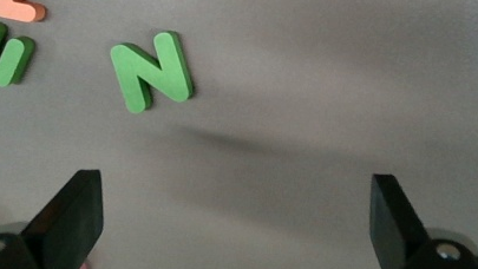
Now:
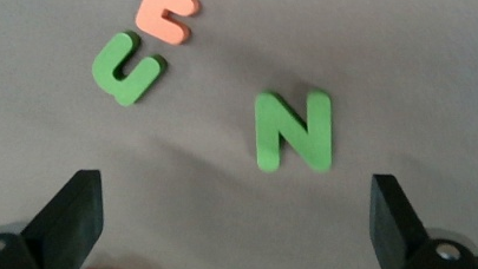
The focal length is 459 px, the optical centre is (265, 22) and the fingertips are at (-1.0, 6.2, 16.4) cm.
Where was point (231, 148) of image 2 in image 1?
[107, 102]
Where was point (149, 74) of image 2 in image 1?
[16, 54]
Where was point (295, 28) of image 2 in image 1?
out of view
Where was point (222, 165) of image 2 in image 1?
[102, 119]
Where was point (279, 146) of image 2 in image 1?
[141, 88]
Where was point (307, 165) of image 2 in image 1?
[170, 99]
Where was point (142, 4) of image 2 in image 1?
out of view
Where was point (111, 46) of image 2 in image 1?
out of view
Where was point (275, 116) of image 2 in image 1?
[130, 62]
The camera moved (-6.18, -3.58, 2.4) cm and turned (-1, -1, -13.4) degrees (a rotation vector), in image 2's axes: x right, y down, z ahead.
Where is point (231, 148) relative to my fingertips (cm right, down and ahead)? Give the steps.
Same point in image 1: (107, 102)
Lens distortion: small
With the camera's turn undone = (107, 102) rotated by (1, 1, 13.4) degrees = (103, 56)
Parallax in x = 103 − 231 = -128 px
Pixels from centre = 103 − 265 = -162 px
Depth = (focal length × move right − pixels from centre × move ahead) / parallax = (459 × (-6.18) − (-162) × 2.4) / (-128) = (-2836.62 − (-388.8)) / (-128) = -2447.82 / (-128) = 19.1 cm
Right of the camera = (x − centre x) × depth / focal length = (231 − 265) × 19.1 / 459 = -1.4 cm
Down from the camera = (y − centre y) × depth / focal length = (148 − 22) × 19.1 / 459 = 5.2 cm
Offset = (right, down, depth) − fingertips = (-1.4, 5.2, 19.1) − (-1.0, 6.2, 16.4) = (-0.4, -1.0, 2.7) cm
Would the fingertips close on that exact spot? no
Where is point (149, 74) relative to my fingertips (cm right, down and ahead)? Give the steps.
Same point in image 1: (16, 54)
Lens distortion: small
With the camera's turn undone = (16, 54) rotated by (1, 1, 13.4) degrees = (26, -11)
Parallax in x = 26 − 149 = -123 px
Pixels from centre = 26 − 265 = -239 px
Depth = (focal length × move right − pixels from centre × move ahead) / parallax = (459 × (-6.18) − (-239) × 2.4) / (-123) = (-2836.62 − (-573.6)) / (-123) = -2263.02 / (-123) = 18.4 cm
Right of the camera = (x − centre x) × depth / focal length = (149 − 265) × 18.4 / 459 = -4.7 cm
Down from the camera = (y − centre y) × depth / focal length = (74 − 22) × 18.4 / 459 = 2.1 cm
Offset = (right, down, depth) − fingertips = (-4.7, 2.1, 18.4) − (-1.0, 6.2, 16.4) = (-3.7, -4.1, 2.0) cm
Would the fingertips close on that exact spot? no
